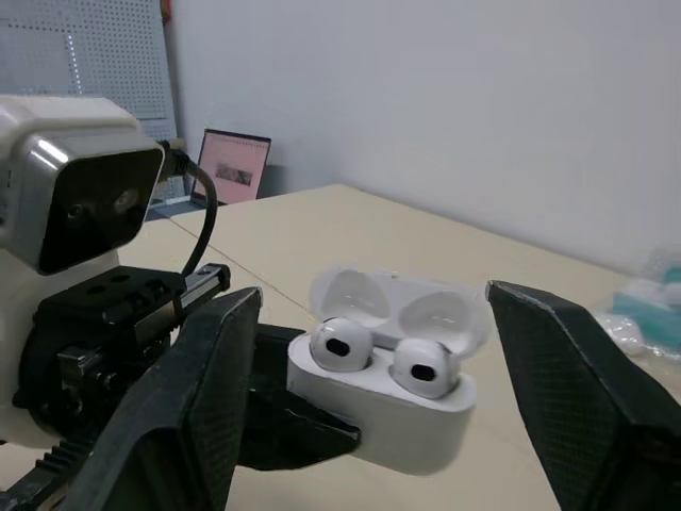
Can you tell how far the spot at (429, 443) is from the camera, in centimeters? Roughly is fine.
11

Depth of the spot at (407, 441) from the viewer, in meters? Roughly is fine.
0.11

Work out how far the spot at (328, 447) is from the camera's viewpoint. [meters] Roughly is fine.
0.11

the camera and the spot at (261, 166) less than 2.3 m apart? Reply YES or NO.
YES

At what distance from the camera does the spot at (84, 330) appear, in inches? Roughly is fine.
5

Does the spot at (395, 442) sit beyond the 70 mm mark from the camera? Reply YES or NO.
YES

